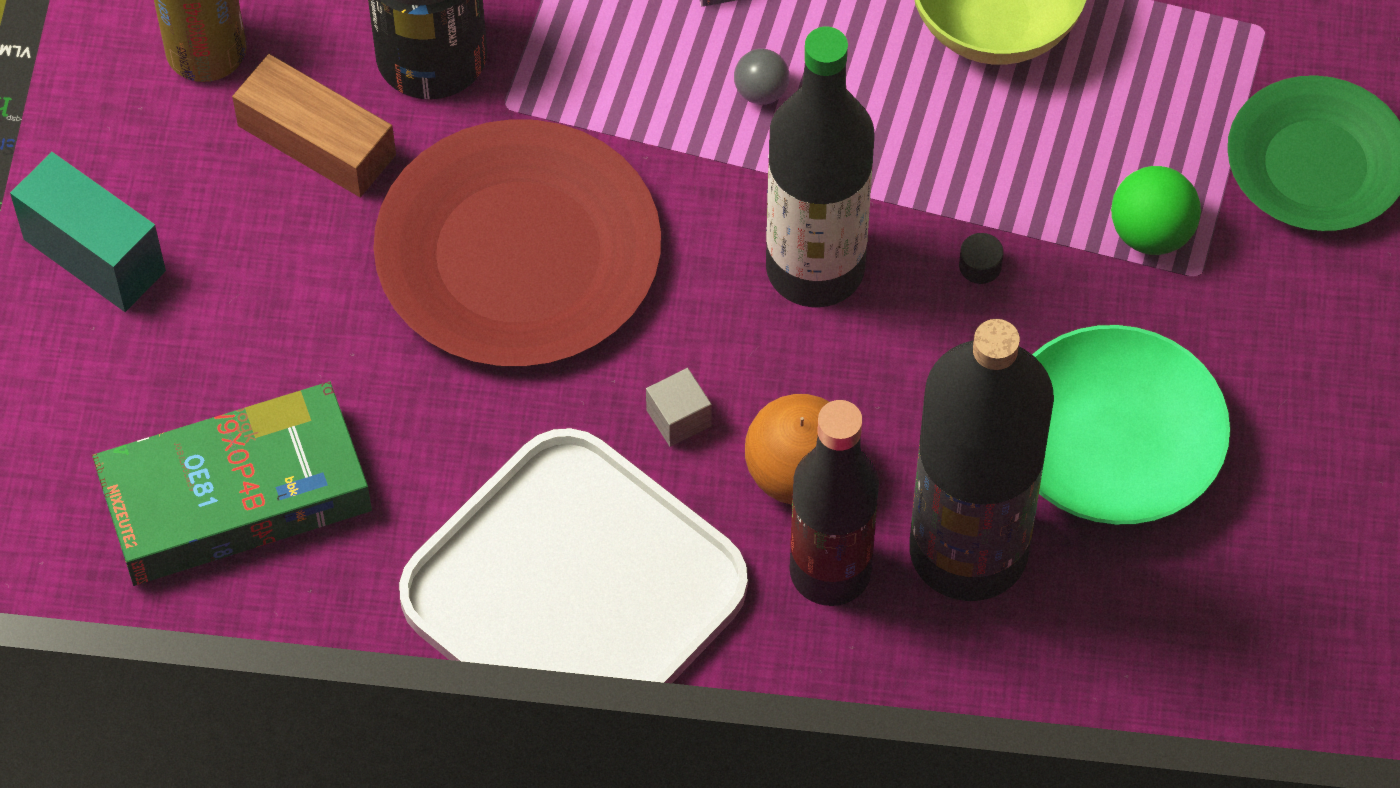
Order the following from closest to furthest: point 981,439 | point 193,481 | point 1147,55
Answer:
point 981,439
point 193,481
point 1147,55

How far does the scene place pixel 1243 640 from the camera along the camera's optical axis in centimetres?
284.6

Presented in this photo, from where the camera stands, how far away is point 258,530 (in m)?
2.860

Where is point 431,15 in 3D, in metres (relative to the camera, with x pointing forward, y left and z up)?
(2.962, 0.202, 0.285)

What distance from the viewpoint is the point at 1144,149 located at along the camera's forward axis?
304.5 cm

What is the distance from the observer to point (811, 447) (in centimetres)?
283.9

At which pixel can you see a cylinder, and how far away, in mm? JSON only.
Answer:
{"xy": [981, 258], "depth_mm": 2973}

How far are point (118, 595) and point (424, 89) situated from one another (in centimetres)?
47.5

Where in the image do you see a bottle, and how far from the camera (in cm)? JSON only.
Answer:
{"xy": [819, 181], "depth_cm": 282.0}

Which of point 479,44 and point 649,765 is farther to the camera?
point 479,44

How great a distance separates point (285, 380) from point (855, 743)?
88.6 centimetres

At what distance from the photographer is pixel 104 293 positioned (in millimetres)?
2976

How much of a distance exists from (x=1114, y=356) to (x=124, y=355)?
743mm

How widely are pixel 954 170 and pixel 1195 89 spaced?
0.205 metres

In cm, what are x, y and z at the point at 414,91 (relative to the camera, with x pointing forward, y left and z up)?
(305.5, 22.2, 23.5)

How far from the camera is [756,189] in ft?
9.939

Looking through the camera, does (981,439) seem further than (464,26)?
No

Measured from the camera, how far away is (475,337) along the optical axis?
9.686 ft

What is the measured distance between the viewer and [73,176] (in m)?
2.955
